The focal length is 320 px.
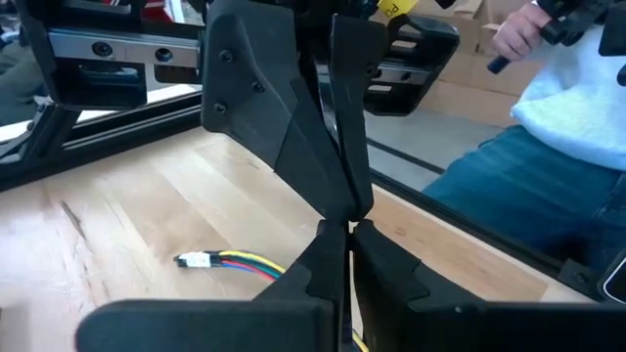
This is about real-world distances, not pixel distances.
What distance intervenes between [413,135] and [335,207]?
2.205m

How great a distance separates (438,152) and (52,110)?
1.979 metres

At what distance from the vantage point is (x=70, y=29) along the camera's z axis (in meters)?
0.111

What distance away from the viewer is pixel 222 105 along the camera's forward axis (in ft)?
0.432

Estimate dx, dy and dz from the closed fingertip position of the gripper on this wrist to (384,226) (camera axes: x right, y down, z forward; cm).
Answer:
(4.6, 1.9, 14.4)

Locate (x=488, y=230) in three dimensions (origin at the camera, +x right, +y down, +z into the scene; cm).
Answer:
(13.6, 4.0, 24.8)

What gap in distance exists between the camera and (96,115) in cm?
36.2

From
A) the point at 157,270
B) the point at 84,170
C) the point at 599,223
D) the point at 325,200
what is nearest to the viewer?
the point at 325,200

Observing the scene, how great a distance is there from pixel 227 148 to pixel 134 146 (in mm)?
107

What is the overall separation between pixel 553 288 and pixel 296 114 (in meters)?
0.211

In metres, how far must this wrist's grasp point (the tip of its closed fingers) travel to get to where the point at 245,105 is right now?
0.066

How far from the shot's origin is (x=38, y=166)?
12.02 inches

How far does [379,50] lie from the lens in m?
0.136

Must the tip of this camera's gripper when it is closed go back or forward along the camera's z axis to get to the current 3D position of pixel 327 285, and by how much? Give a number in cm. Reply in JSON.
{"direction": "back", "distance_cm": 4.8}

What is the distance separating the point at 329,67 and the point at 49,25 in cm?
9.9

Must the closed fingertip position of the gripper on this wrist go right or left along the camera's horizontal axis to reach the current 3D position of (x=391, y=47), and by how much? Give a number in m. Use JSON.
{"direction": "right", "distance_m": 0.030}

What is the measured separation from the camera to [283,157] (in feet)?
0.391

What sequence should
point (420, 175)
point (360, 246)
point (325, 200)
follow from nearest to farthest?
point (360, 246)
point (325, 200)
point (420, 175)

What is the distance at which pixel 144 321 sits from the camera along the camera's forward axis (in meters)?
0.035

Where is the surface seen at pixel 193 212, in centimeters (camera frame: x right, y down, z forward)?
(-10.4, 2.8, 26.9)

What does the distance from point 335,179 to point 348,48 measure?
59 millimetres

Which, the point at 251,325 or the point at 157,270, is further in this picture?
the point at 157,270

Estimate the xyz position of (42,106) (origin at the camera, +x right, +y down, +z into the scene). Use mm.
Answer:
(-259, -69, 297)

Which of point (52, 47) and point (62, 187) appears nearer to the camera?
point (52, 47)

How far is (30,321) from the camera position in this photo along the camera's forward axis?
0.188m

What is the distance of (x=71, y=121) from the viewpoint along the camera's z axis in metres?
0.314
